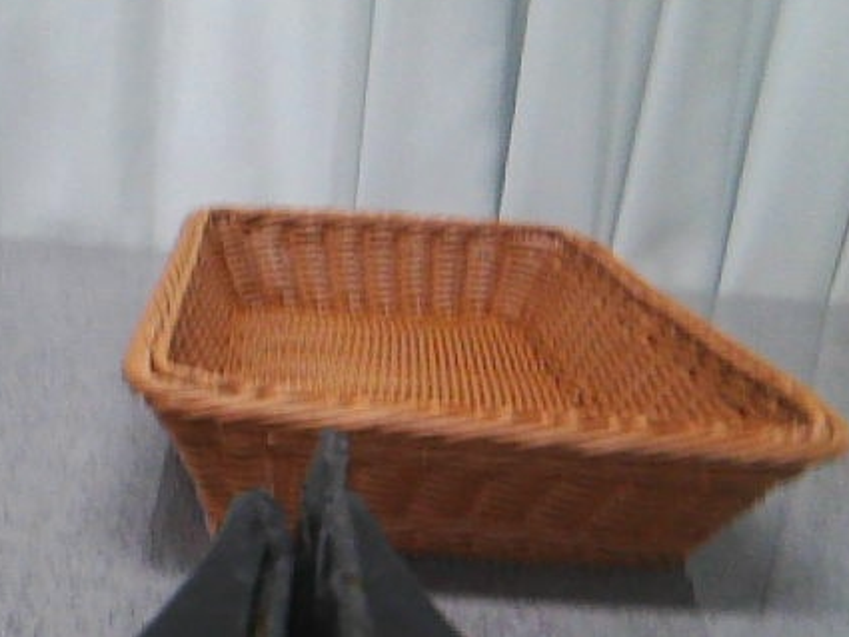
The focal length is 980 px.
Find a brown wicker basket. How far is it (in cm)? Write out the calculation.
Location: (506, 456)
Opposite edges: (124, 364), (839, 415)
Size in the image = sqrt((839 - 124)^2 + (415 - 364)^2) = 717 px
Real size ≈ 23.9 cm
Distance = focal length * real size / size in the image = 980 * 23.9 / 717 = 32.7 cm
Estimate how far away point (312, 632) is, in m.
0.099
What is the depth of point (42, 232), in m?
0.785
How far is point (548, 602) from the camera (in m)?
0.330
